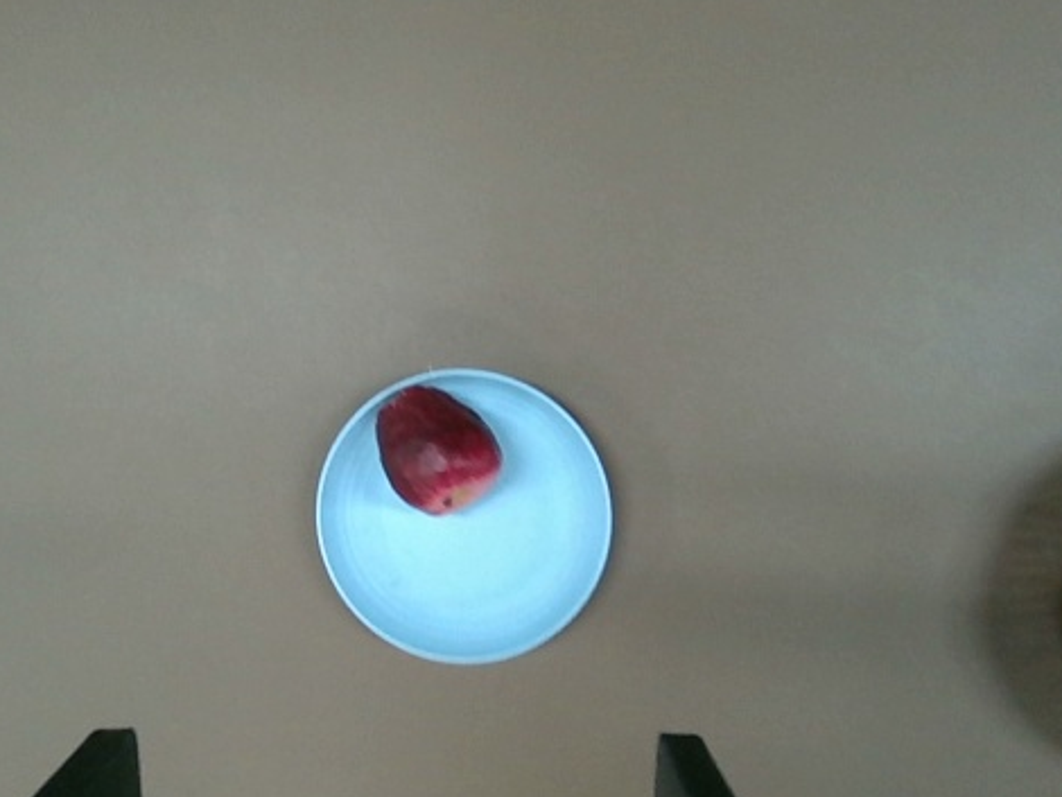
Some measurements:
### I'm curious how wide the blue plate located at (480, 558) is. I need it in millimeters. No need to be exact. Use a full sentence.
The blue plate located at (480, 558) is approximately 201 mm in width.

### The apple located at (441, 450) — depth? I need it in millimeters. No need to be exact. Use a full sentence.
The camera depth at the apple located at (441, 450) is 525 mm.

